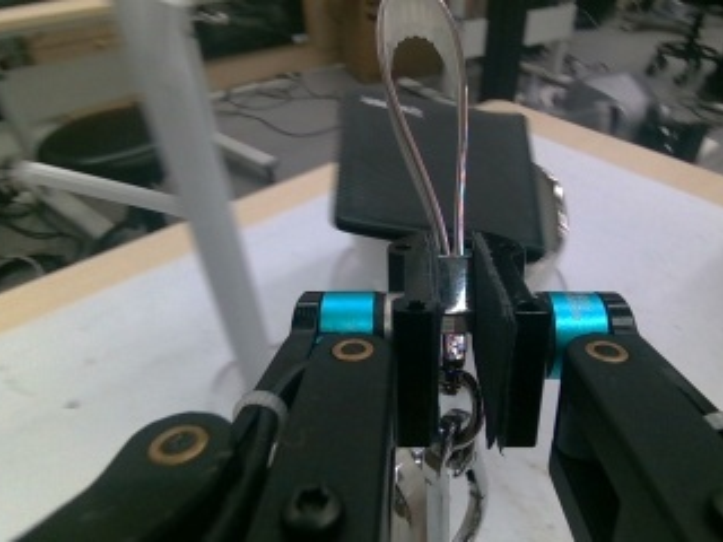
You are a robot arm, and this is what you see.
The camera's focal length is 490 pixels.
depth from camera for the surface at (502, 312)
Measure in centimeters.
about 8.1 cm
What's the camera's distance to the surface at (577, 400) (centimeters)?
about 6.8 cm
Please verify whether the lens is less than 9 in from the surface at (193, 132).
yes
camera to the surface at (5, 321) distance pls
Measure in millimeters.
about 360 mm
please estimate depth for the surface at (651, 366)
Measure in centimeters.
about 6.6 cm
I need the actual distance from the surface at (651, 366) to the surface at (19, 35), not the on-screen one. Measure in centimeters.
about 175.2 cm
